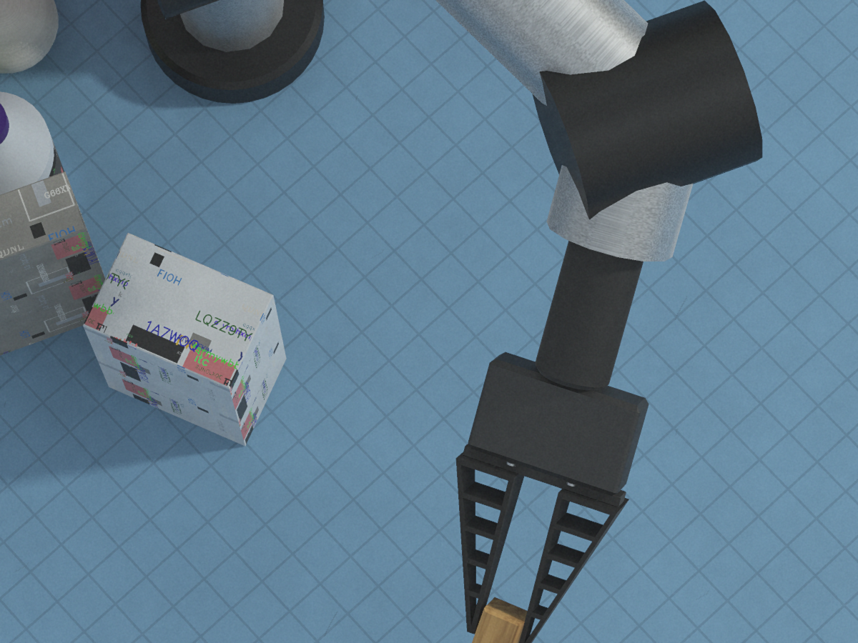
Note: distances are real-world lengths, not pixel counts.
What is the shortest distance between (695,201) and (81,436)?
41.3 cm

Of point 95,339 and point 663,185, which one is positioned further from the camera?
point 95,339

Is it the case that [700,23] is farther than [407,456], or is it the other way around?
[407,456]

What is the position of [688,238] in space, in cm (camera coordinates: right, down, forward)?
(16.3, -5.3, 219.0)

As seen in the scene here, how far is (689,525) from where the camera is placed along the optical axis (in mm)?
2144

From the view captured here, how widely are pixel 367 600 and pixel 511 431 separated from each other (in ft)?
1.093

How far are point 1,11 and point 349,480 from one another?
0.364m

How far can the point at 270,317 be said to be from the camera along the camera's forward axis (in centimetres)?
204.8

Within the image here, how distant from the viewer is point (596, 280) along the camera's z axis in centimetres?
179.4

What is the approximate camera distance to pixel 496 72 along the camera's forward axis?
2220 mm

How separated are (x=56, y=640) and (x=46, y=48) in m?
0.373

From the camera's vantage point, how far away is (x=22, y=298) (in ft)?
6.825

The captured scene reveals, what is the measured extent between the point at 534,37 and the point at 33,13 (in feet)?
1.693

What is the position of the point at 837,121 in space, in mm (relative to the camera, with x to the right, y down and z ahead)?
(260, -128, 2209)

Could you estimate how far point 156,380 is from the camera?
6.831 ft

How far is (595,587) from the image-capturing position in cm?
213.4

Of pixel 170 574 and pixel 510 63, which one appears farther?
pixel 170 574

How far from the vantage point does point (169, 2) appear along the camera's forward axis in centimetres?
204.0

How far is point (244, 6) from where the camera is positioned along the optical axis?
2116 millimetres

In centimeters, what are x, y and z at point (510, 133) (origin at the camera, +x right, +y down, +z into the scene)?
(5.2, -11.9, 220.9)

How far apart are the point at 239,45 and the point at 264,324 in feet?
0.745
